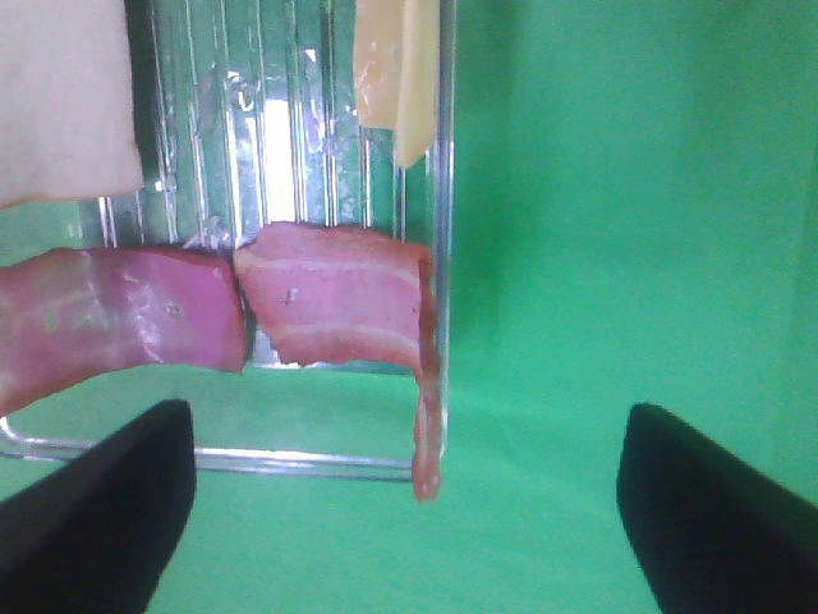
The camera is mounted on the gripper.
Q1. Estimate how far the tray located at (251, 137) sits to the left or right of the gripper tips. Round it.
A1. In the left-right direction, the tray located at (251, 137) is displaced from the claw by 5 centimetres left.

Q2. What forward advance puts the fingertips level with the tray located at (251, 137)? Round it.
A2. The approach depth from the fingertips to the tray located at (251, 137) is about 11 centimetres.

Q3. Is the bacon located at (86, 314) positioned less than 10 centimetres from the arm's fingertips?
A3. nope

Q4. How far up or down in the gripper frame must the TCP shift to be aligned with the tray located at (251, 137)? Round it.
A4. The gripper-frame vertical offset from the gripper line to the tray located at (251, 137) comes out to 4 centimetres up.

